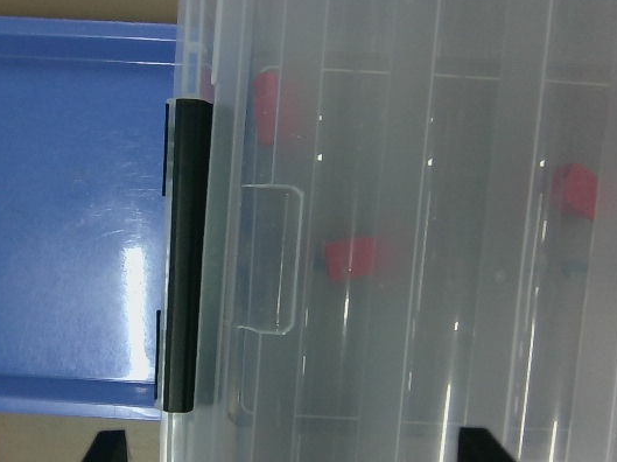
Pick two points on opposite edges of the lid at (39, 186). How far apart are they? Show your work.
Physical size ≈ 33.4 cm
Edge pixels: (29, 411), (47, 20)
Size in pixels = √((47 - 29)² + (411 - 20)²) = 391 px
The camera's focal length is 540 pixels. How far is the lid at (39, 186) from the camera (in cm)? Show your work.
Depth = focal length × physical size / size in pixels = 540 × 33.4 / 391 = 46.1 cm
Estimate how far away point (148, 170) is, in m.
0.47
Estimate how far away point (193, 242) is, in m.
0.31
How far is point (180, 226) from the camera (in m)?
0.30
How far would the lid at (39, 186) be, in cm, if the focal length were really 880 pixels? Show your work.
Depth = focal length × physical size / size in pixels = 880 × 33.4 / 391 = 75.2 cm
